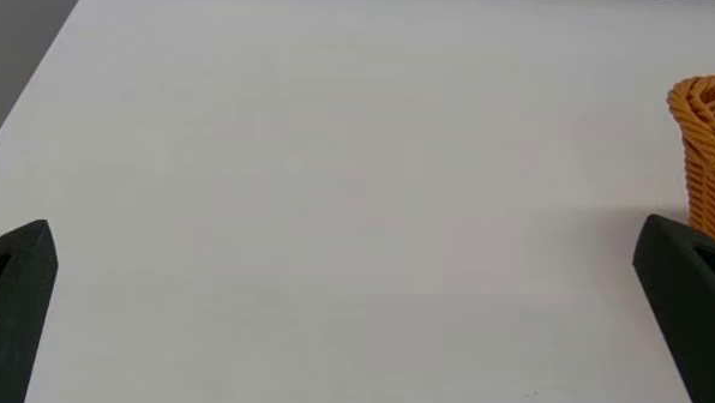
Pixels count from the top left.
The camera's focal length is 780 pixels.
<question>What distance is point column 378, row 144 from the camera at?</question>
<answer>approximately 51.3 cm</answer>
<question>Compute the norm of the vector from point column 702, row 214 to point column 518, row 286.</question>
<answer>approximately 10.0 cm</answer>
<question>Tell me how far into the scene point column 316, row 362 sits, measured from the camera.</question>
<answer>approximately 36.0 cm</answer>
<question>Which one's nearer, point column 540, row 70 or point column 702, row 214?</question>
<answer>point column 702, row 214</answer>
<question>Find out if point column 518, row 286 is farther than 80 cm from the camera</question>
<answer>nope</answer>
